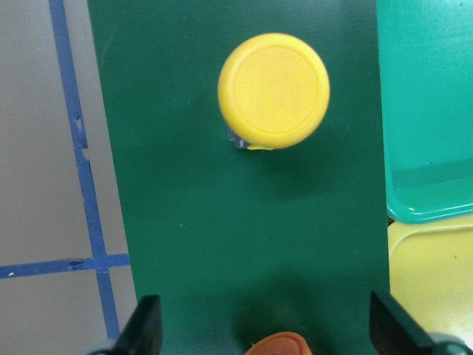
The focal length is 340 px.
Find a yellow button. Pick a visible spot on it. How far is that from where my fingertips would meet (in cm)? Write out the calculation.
Where the fingertips would meet: pixel (263, 302), depth ≈ 16.0 cm
Yellow button: pixel (273, 81), depth ≈ 12.8 cm
Forward = object depth - fingertip depth = 12.8 - 16.0 = -3.2 cm
Right of the fingertips ≈ 0.1 cm
Down from the fingertips ≈ -9.4 cm
Straight-line distance = √(forward² + right² + down²) = √((-3.2)² + 0.1² + (-9.4)²) = 9.9 cm
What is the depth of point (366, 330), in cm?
20.9
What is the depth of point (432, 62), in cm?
25.4
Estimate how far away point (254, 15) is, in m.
0.179
